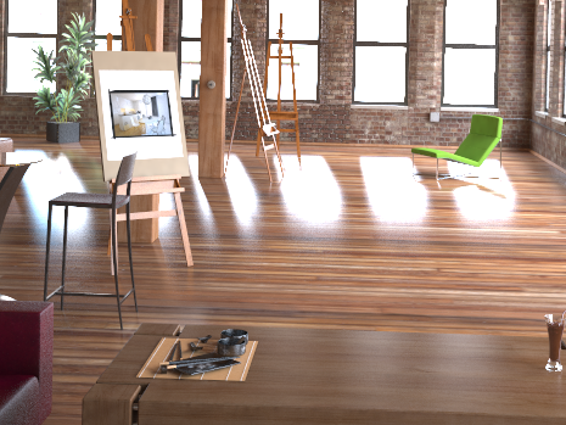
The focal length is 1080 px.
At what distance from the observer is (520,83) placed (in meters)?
17.6

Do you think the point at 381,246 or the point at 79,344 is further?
the point at 381,246

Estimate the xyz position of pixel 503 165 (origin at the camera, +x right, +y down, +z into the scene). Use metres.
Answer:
(3.17, -0.68, 15.45)

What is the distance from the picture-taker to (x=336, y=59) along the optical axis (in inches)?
697

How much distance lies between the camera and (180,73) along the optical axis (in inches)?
712

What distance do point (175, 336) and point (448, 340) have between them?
101 centimetres

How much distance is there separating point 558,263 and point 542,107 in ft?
30.0

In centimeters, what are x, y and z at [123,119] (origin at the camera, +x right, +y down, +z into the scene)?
(-115, -67, 783)

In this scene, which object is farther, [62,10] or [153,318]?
[62,10]

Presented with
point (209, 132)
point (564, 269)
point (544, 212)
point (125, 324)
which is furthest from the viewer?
point (209, 132)

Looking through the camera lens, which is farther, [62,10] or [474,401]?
[62,10]

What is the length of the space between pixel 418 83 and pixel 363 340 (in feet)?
45.9

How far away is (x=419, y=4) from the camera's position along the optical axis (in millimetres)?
17480

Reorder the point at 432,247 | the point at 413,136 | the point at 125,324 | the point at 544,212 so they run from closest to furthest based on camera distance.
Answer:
the point at 125,324, the point at 432,247, the point at 544,212, the point at 413,136

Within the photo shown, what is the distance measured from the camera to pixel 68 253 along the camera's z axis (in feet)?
27.6

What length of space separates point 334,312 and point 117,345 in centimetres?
145

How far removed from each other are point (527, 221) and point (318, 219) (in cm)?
204

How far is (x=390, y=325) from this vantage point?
647 cm

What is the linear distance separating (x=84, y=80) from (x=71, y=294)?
11383 mm

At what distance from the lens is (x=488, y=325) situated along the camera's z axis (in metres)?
6.51

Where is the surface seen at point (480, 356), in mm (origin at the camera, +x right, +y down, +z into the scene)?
(700, 504, 3896)

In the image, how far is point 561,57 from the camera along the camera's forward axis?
50.8ft

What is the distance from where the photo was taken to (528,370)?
12.2 ft
